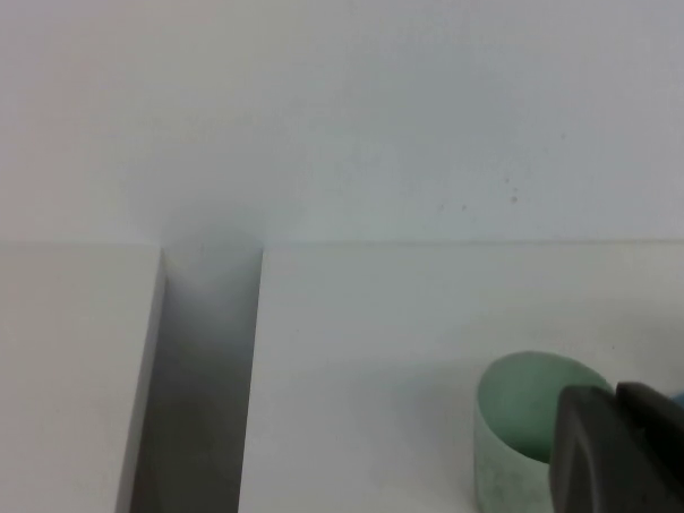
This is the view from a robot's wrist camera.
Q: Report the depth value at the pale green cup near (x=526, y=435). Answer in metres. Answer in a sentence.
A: The depth of the pale green cup near (x=526, y=435) is 0.422 metres.
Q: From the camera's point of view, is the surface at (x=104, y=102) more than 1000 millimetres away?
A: No.
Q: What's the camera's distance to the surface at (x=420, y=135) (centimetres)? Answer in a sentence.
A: The estimated depth of the surface at (x=420, y=135) from the camera is 58.6 centimetres.
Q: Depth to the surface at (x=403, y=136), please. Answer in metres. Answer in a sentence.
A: The range from the camera to the surface at (x=403, y=136) is 0.587 metres.
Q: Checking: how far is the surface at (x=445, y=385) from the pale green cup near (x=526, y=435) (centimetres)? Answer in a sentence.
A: The vector from the surface at (x=445, y=385) to the pale green cup near (x=526, y=435) has a length of 9.8 centimetres.
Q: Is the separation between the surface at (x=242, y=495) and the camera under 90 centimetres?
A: Yes.
